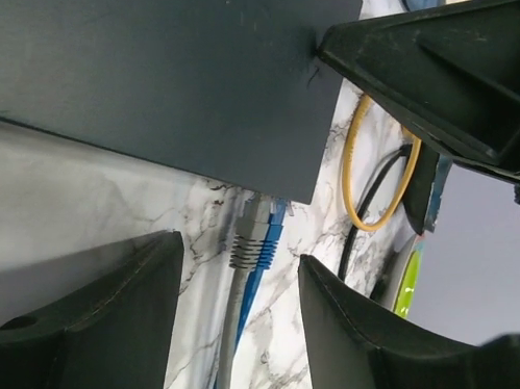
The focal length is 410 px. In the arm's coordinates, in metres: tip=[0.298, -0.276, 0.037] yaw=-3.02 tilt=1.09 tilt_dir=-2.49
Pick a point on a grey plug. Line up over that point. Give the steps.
Grey plug: at (250, 241)
Spot straight below the gripper: (184, 249)
Gap right in the image ~ 0.024 m
Gap up in the image ~ -0.003 m
Image right, in the arm's axes = (cos(yaw), sin(yaw)) = (cos(-3.02), sin(-3.02)) = (-0.993, -0.121)
Image up, in the arm's axes = (-sin(yaw), cos(yaw)) = (0.121, -0.993)
Move = gap right * image right + gap up * image up = 0.024 * (-0.993, -0.121) + (-0.003) * (0.121, -0.993) = (-0.024, 0.000) m
Goal = tip + move = (0.298, -0.276) + (-0.024, 0.000) = (0.274, -0.276) m
Length of the move = sqrt((-0.024)**2 + 0.000**2) = 0.024 m
Lined up already (within 0.02 m)? 0.024 >= 0.02, so no
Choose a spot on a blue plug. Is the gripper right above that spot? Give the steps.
Blue plug: at (274, 232)
Spot straight below the gripper: (184, 249)
Gap right in the image ~ 0.044 m
Gap up in the image ~ -0.006 m, ignoring height (the point only appears above the landing spot because of the viewpoint)
Image right, in the arm's axes = (cos(yaw), sin(yaw)) = (cos(-3.02), sin(-3.02)) = (-0.993, -0.121)
Image up, in the arm's axes = (-sin(yaw), cos(yaw)) = (0.121, -0.993)
Move = gap right * image right + gap up * image up = 0.044 * (-0.993, -0.121) + (-0.006) * (0.121, -0.993) = (-0.044, 0.001) m
Goal = tip + move = (0.298, -0.276) + (-0.044, 0.001) = (0.254, -0.275) m
Length of the move = sqrt((-0.044)**2 + 0.001**2) = 0.044 m
Lined up (within 0.02 m)? 0.044 >= 0.02, so no
